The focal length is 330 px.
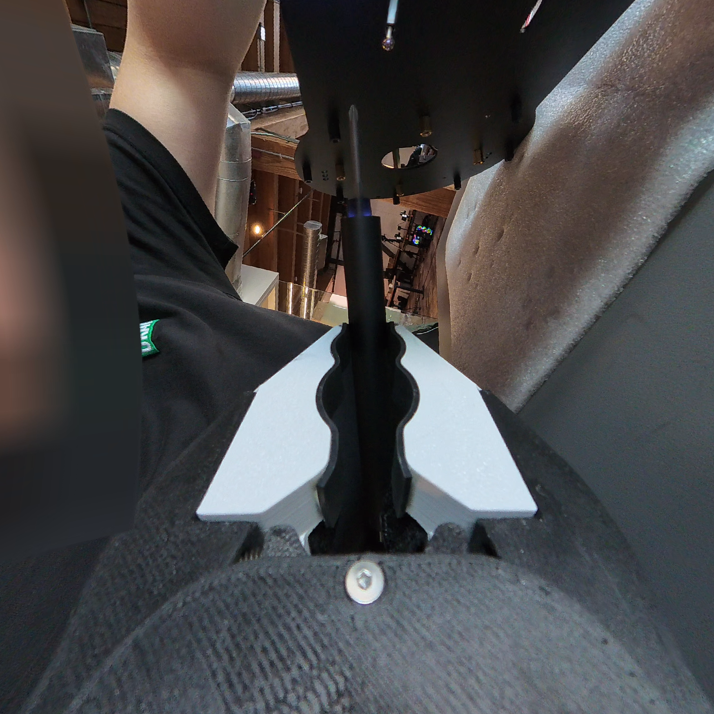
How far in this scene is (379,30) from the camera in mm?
121

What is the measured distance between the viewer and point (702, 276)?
77 mm

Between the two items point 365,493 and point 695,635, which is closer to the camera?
point 695,635

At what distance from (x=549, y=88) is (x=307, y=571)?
23.5cm

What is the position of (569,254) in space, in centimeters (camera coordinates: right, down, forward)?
(8.6, -4.1, 12.8)

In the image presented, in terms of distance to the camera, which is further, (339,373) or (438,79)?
(438,79)

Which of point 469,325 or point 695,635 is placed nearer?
point 695,635

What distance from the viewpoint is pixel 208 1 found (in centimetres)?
25.7

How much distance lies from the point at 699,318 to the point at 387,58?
0.481 feet

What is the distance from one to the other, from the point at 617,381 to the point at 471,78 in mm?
154

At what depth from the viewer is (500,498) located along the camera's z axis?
65mm

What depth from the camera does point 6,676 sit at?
5.95 inches

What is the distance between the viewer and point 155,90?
0.30 m

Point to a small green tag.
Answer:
(146, 338)

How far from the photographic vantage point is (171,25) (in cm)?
27.0

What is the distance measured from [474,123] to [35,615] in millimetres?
346

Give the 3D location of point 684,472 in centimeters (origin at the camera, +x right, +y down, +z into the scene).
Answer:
(7.4, 2.6, 7.1)

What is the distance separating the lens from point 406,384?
10.0cm
